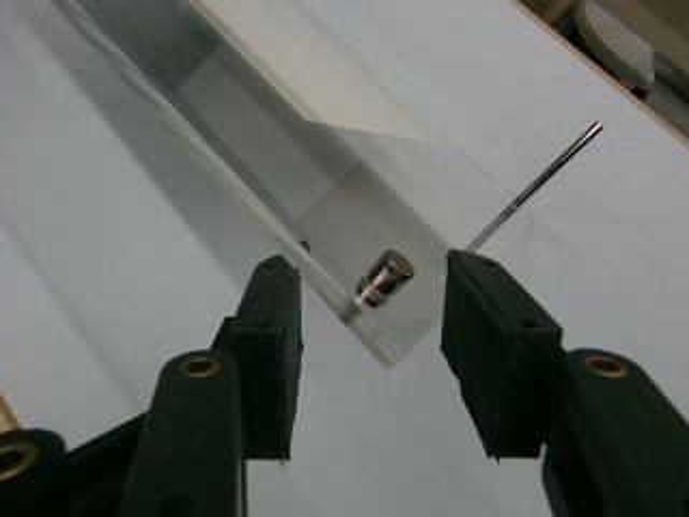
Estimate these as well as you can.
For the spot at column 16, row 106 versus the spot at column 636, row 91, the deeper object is the spot at column 636, row 91.
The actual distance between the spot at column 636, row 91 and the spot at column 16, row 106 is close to 1927 mm.
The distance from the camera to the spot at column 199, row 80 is 278 mm.
